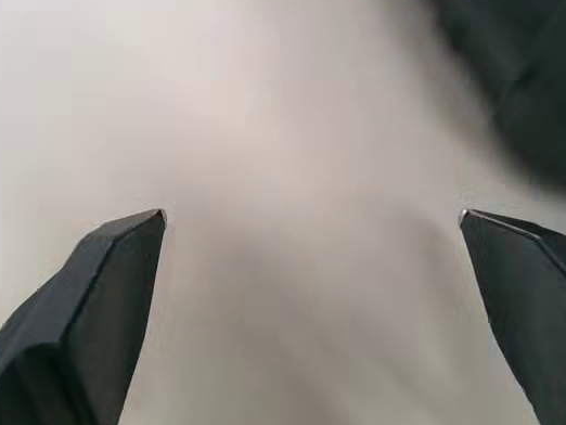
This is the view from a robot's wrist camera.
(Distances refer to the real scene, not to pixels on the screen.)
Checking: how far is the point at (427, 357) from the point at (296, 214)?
0.048 metres
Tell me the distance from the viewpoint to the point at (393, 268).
0.110 metres
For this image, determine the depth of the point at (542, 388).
0.071 metres
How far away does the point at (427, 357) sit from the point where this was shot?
0.100 metres
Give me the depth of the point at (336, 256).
0.113 metres
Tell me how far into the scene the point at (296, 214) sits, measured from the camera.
0.118 metres
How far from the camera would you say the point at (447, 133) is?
0.127 metres
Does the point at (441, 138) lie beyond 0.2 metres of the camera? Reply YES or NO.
NO
